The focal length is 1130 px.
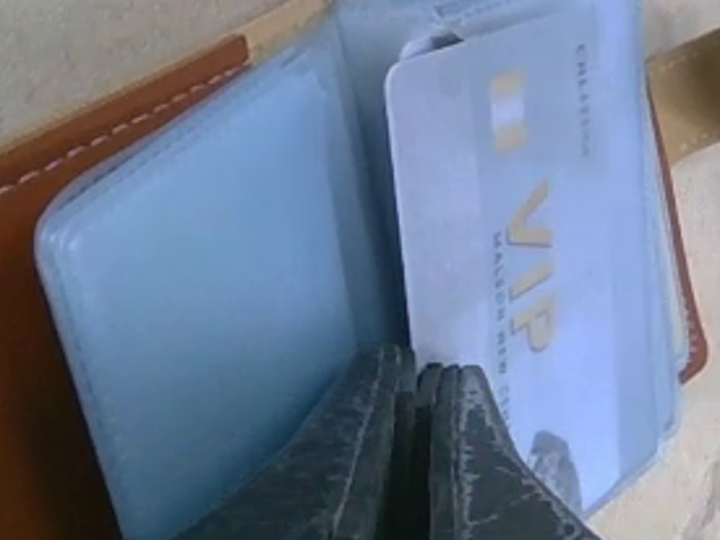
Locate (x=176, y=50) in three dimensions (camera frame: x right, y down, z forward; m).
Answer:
(-0.026, -0.032, 0.164)

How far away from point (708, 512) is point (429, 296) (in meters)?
0.123

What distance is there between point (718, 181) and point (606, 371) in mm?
71

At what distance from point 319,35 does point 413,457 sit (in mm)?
58

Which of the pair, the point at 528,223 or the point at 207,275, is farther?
the point at 528,223

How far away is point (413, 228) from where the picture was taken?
0.477ft

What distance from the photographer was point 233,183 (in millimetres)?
124

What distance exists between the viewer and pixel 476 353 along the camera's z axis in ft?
0.521

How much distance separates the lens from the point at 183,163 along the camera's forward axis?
11.7cm

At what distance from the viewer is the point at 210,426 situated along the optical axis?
0.397ft

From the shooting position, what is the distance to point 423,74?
0.144 meters

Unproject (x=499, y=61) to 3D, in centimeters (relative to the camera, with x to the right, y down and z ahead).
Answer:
(2.0, -2.9, 15.5)

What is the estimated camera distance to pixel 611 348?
186 mm

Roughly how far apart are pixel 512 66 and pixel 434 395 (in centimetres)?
5.6

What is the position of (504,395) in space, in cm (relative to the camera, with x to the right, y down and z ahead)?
(2.2, 1.8, 16.6)

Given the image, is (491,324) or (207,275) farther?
(491,324)

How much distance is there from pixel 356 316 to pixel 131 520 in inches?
1.61

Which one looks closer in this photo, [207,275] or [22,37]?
[207,275]

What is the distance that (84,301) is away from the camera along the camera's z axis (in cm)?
10.8

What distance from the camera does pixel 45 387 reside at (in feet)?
0.389

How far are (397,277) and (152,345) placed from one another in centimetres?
4.5
